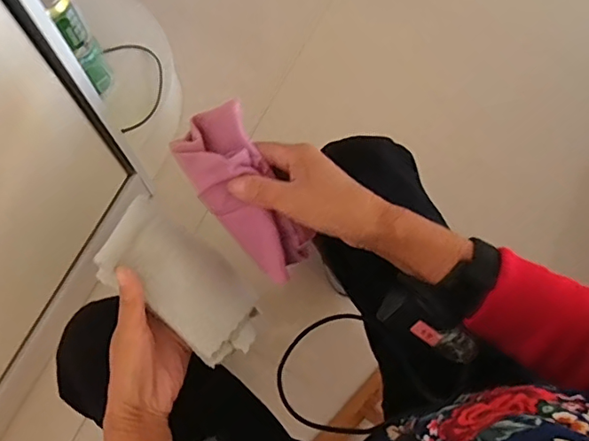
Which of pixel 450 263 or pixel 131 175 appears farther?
pixel 131 175

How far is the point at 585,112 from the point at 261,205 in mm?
1259

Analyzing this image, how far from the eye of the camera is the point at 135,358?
1.344 feet

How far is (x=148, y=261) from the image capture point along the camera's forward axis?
1.399 ft

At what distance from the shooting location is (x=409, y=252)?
39.3cm

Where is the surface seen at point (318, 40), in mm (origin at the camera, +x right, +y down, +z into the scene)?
(58, -451, 1313)

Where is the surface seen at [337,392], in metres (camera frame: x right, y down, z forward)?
(0.084, 0.341, 1.040)

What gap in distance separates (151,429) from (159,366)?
0.050 m

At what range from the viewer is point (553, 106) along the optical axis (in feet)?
4.610

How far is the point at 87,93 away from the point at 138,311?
0.323 metres

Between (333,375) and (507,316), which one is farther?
(333,375)

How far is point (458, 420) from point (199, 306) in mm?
220

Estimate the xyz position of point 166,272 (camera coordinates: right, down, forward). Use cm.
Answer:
(-10.7, 4.3, 43.0)

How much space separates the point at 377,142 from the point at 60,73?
1.128 ft

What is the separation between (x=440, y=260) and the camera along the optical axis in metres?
0.392

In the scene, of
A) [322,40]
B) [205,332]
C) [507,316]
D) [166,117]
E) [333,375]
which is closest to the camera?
[507,316]

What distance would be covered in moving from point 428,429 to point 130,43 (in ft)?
2.628

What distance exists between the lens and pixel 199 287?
17.35 inches

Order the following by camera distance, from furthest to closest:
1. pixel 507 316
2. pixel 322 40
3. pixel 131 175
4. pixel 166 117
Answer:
pixel 322 40 > pixel 166 117 > pixel 131 175 > pixel 507 316

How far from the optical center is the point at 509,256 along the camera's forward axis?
0.404 m

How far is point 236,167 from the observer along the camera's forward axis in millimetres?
407

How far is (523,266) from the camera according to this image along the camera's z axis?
15.73 inches

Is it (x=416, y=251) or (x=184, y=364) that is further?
(x=184, y=364)
